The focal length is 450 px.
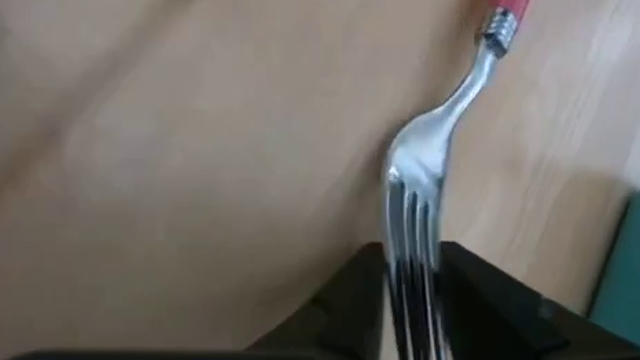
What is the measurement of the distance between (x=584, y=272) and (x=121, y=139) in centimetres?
18.5

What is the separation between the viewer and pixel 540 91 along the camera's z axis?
0.476ft

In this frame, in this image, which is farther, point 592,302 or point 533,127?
point 592,302

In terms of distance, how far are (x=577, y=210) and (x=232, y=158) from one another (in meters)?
0.150

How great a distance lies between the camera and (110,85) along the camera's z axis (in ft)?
0.229

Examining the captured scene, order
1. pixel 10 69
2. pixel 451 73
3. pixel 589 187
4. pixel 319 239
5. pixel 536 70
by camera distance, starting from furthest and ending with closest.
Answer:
pixel 589 187
pixel 536 70
pixel 451 73
pixel 319 239
pixel 10 69

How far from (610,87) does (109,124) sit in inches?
7.63

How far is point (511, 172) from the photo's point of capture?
5.45 inches

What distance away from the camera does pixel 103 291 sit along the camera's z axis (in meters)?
0.071

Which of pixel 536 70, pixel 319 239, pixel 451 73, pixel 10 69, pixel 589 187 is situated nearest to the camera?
pixel 10 69

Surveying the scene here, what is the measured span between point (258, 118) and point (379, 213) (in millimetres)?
36

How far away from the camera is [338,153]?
9.6cm

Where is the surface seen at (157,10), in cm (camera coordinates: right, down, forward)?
(-2.5, -2.7, 7.3)

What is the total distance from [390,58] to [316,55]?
0.021 m

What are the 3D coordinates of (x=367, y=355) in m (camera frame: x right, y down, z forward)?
(0.007, 0.026, 0.065)

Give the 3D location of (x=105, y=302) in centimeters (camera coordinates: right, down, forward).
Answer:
(-3.2, 1.9, 7.1)

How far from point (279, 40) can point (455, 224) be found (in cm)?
7.1

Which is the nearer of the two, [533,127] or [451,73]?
[451,73]

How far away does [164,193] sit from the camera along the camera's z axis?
7.6cm

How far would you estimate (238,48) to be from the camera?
81 millimetres

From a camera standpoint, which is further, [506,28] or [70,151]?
[506,28]

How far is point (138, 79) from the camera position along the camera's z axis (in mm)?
72

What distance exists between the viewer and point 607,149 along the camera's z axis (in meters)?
0.183
